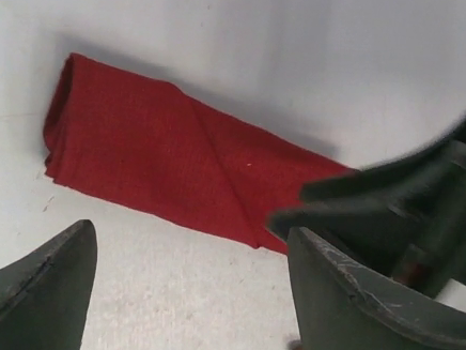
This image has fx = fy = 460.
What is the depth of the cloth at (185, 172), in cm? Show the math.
Actual size ≈ 8.8 cm
Opposite edges: (170, 220), (208, 107)
Apparent size = √((208 − 170)² + (220 − 107)²) = 119 px
Distance = focal length × actual size ÷ apparent size = 460 × 8.8 ÷ 119 = 34.0 cm
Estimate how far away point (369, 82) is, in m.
0.43
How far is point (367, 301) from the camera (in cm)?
8.6
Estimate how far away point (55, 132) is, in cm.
30.1
